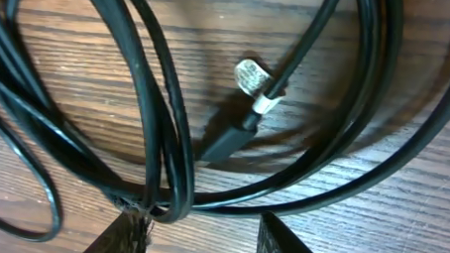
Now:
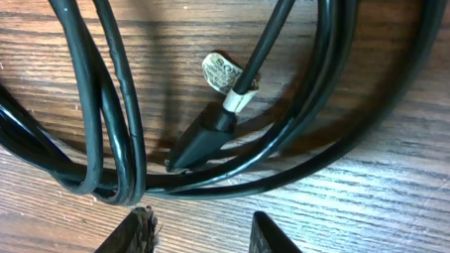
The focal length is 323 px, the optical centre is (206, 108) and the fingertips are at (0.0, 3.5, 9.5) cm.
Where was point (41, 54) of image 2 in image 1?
[77, 51]
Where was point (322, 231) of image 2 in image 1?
[330, 224]
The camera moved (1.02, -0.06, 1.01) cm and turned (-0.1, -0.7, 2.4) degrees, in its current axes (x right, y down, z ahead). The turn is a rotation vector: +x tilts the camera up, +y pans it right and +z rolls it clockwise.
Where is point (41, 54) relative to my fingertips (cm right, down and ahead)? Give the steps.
In image 1: (77, 51)
Lens distortion: small
Corrected for the turn = (77, 51) rotated by (0.1, 0.7, -2.4) degrees = (79, 56)
Disparity in x = 79 - 41 = 38 px
Pixels from centre = 79 - 206 = -127 px
Depth = (focal length * move right - pixels from centre * move ahead) / disparity = (323 * 1.02 - (-127) * 1.01) / 38 = (329.46 - (-128.27)) / 38 = 457.73 / 38 = 12.0 cm
Right of the camera = (x - centre x) * depth / focal length = (41 - 206) * 12.0 / 323 = -6.1 cm
Down from the camera = (y - centre y) * depth / focal length = (54 - 108) * 12.0 / 323 = -2.0 cm
Offset = (right, down, depth) - fingertips = (-6.1, -2.0, 12.0) - (0.0, 3.5, 9.5) = (-6.1, -5.5, 2.5) cm
Would closing now pinch that exact spot? no
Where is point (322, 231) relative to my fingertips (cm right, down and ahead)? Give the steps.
In image 1: (330, 224)
Lens distortion: small
Corrected for the turn = (330, 224) rotated by (0.1, 0.7, -2.4) degrees = (339, 219)
Disparity in x = 339 - 322 = 17 px
Pixels from centre = 339 - 206 = 133 px
Depth = (focal length * move right - pixels from centre * move ahead) / disparity = (323 * 1.02 - 133 * 1.01) / 17 = (329.46 - 134.33) / 17 = 195.13 / 17 = 11.5 cm
Right of the camera = (x - centre x) * depth / focal length = (322 - 206) * 11.5 / 323 = 4.1 cm
Down from the camera = (y - centre y) * depth / focal length = (231 - 108) * 11.5 / 323 = 4.4 cm
Offset = (right, down, depth) - fingertips = (4.1, 4.4, 11.5) - (0.0, 3.5, 9.5) = (4.1, 0.9, 2.0) cm
Would closing now pinch that exact spot? maybe
